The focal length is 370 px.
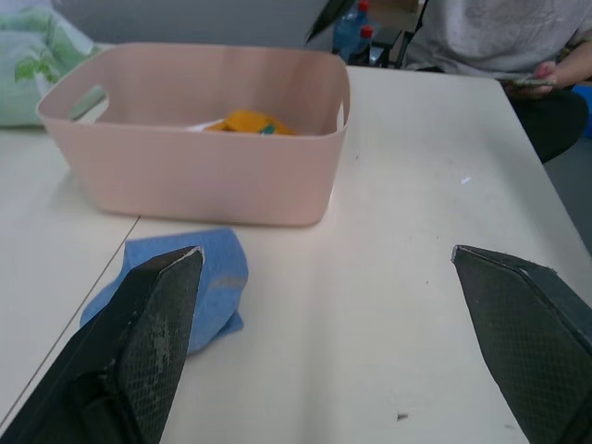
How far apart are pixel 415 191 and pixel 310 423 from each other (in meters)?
0.245

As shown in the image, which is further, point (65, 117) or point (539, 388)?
point (65, 117)

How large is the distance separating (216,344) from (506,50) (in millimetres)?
978

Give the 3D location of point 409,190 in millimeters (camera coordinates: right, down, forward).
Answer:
(115, -30, 373)

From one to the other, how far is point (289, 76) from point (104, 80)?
0.196 meters

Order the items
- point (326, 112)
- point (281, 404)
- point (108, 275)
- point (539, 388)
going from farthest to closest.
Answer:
point (326, 112) > point (108, 275) > point (281, 404) > point (539, 388)

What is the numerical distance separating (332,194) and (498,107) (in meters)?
0.315

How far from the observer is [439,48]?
90.5cm

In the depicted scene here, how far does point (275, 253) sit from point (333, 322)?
0.257 ft

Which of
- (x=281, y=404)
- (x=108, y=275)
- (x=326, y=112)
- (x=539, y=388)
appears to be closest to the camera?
(x=539, y=388)

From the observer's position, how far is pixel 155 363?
67mm

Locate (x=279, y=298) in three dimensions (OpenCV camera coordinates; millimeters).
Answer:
(-13, 60, 278)

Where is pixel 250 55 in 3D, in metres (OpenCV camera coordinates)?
(-0.049, -0.174, 0.389)

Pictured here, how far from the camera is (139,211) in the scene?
336 millimetres

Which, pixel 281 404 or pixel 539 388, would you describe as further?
pixel 281 404

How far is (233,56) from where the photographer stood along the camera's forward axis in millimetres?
391

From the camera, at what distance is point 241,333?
0.256 metres

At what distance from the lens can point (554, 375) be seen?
6.3cm

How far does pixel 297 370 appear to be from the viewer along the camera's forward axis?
0.782 feet

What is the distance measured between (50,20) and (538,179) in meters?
0.621

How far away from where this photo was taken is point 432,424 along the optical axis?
21.2cm

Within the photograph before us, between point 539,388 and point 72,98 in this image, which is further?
point 72,98

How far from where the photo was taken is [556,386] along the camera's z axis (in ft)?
0.205
